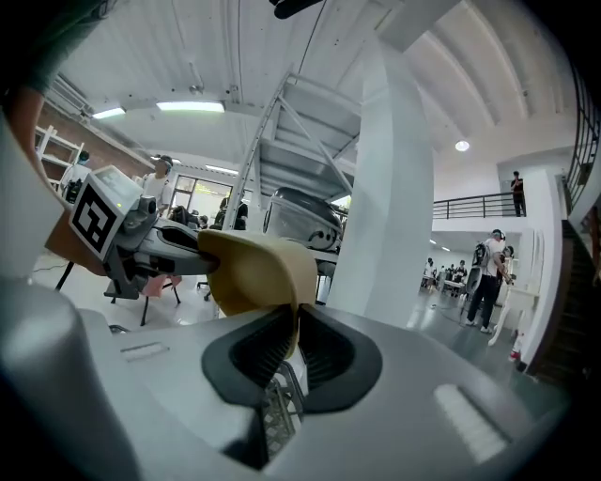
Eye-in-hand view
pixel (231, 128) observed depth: 2.07 m
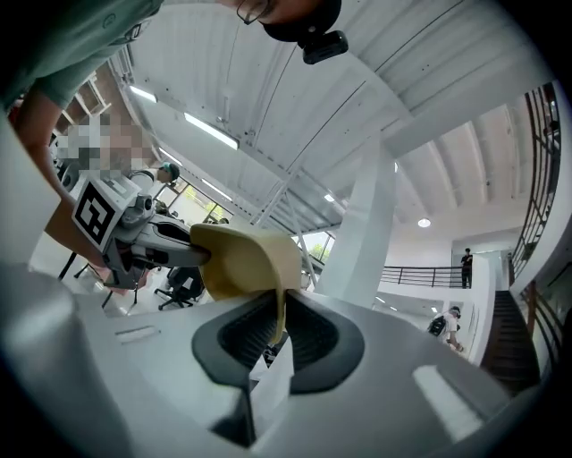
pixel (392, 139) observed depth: 0.83 m
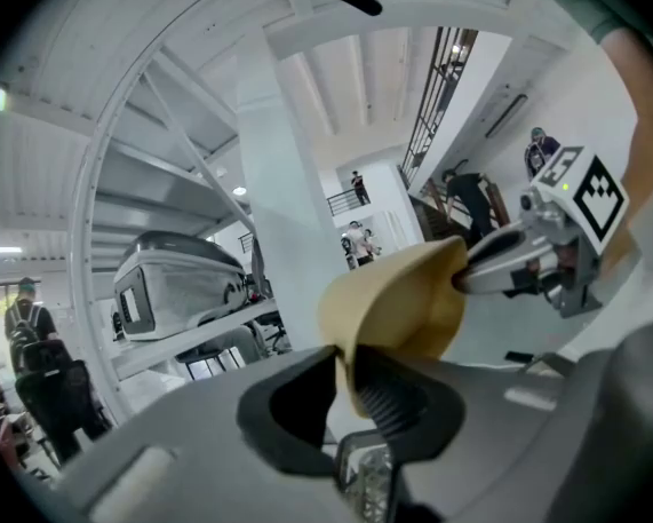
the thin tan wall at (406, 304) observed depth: 0.15 m
